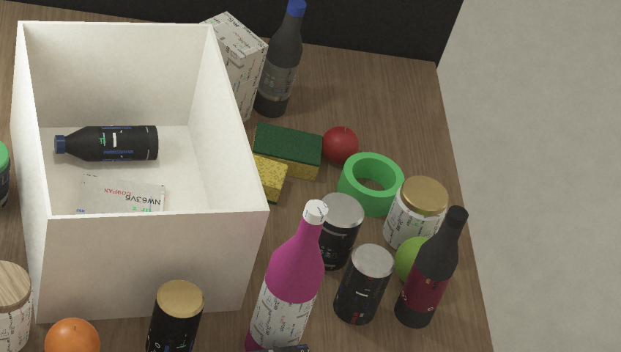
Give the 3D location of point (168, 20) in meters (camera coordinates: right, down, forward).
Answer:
(-0.264, -0.288, 2.246)

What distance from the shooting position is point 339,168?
2.075m

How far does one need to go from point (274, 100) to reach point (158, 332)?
0.577 metres

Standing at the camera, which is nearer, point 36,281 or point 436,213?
point 36,281

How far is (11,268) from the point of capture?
162.4 cm

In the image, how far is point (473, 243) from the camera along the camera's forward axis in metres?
3.013

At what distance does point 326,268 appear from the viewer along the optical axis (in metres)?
1.891

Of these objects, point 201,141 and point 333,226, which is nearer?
point 333,226

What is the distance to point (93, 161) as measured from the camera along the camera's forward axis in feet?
6.396

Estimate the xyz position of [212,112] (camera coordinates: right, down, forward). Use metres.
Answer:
(-0.155, -0.100, 1.906)

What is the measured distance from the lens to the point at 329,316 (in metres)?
1.839

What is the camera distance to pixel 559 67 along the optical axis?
142.78 inches

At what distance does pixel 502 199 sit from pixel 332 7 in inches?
42.57

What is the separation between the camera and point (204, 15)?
224.2 centimetres

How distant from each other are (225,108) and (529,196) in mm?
1530

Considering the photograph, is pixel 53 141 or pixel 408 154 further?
pixel 408 154

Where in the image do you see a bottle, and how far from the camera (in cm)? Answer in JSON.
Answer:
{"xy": [431, 272], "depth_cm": 177.2}

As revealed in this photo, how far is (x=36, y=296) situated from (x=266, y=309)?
321mm
